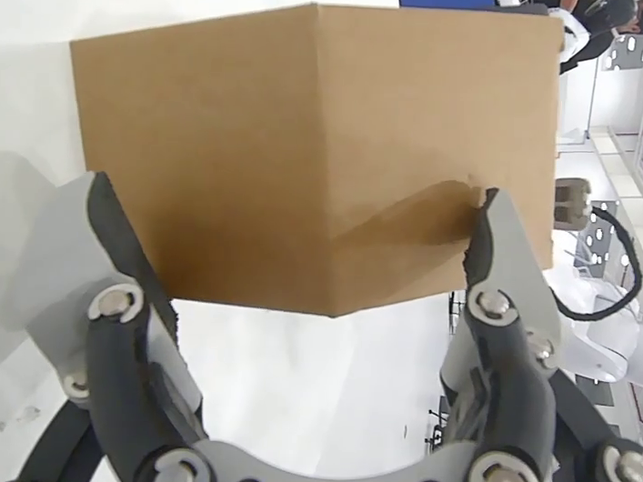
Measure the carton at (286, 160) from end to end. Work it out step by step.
Real size ≈ 14.7 cm
Edges: (85, 160), (554, 160)
Size in pixels = 554 − 85 = 469 px
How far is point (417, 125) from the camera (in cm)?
11.4
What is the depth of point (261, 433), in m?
0.246
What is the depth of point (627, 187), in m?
6.287
